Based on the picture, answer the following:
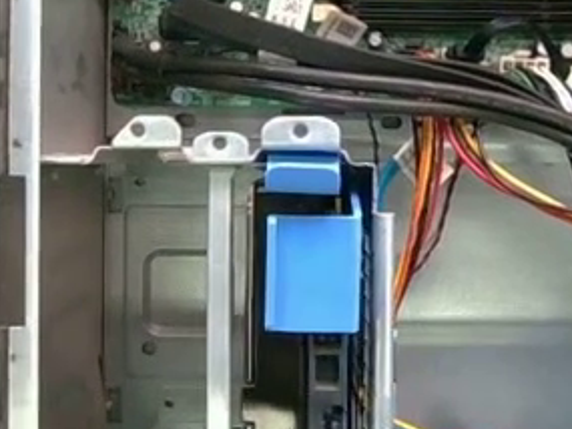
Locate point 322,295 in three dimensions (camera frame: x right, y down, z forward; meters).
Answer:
(0.008, 0.018, 0.178)

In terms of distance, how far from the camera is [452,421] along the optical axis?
339 mm

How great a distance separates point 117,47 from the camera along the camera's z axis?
299 millimetres

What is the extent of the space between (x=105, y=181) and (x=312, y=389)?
6.88 inches

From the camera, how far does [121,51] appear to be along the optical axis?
29.6 centimetres

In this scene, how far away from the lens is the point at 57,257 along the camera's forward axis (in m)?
0.266

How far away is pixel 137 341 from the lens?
1.103ft

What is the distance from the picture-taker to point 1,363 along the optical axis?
169 millimetres

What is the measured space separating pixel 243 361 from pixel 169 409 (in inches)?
6.41

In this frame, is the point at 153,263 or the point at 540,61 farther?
the point at 153,263

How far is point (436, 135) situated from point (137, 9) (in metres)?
0.133

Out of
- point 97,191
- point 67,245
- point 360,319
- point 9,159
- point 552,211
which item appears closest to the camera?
point 9,159

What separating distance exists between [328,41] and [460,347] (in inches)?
6.13

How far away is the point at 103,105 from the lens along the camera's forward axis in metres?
0.314

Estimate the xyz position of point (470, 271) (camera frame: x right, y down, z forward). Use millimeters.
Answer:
(78, 24, 335)

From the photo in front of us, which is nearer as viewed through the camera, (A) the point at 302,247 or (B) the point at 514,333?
(A) the point at 302,247

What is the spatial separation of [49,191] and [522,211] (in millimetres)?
192

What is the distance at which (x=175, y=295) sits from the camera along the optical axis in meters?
0.335

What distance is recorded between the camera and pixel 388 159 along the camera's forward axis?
29.6 cm

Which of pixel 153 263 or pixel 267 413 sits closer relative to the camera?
pixel 267 413

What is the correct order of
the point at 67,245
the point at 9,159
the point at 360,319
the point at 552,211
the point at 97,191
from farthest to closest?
the point at 97,191 > the point at 67,245 > the point at 552,211 > the point at 360,319 > the point at 9,159

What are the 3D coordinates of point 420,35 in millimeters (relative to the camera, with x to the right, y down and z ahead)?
(53, -71, 309)

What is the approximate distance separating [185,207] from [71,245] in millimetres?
62
